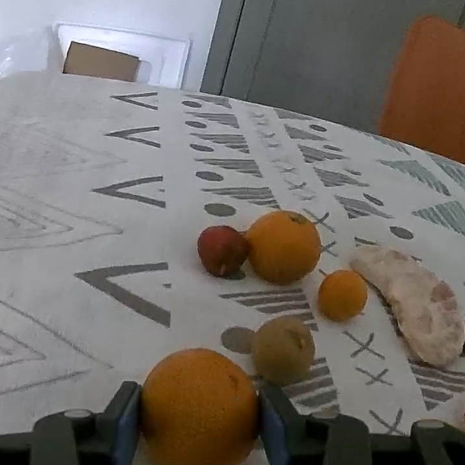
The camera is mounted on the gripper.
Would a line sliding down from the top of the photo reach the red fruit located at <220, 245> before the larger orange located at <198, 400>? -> Yes
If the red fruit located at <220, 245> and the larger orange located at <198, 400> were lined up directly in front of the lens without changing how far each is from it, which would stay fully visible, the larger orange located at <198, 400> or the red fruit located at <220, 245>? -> The larger orange
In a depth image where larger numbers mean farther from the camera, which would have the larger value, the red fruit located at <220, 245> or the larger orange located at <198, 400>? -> The red fruit
